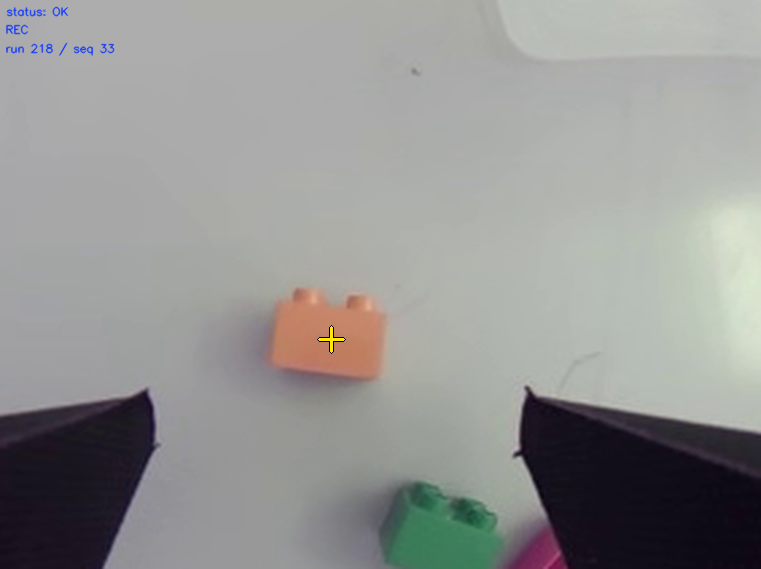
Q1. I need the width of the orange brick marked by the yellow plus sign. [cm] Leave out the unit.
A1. 2.0

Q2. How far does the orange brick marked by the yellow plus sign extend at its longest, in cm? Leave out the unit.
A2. 3.1

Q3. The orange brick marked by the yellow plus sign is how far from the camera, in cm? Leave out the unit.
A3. 17.0

